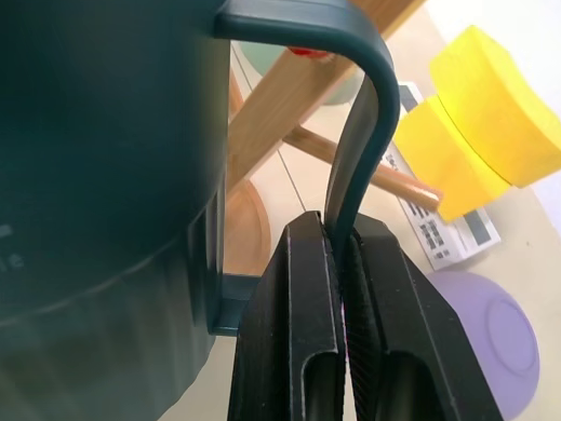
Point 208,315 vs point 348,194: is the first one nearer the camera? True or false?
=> false
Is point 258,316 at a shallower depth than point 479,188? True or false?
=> true
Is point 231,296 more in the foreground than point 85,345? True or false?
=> false
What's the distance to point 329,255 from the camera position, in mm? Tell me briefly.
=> 75 mm or so.
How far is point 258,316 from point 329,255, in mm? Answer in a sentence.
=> They're about 17 mm apart.
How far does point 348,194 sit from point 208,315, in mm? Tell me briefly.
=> Roughly 48 mm in a straight line.
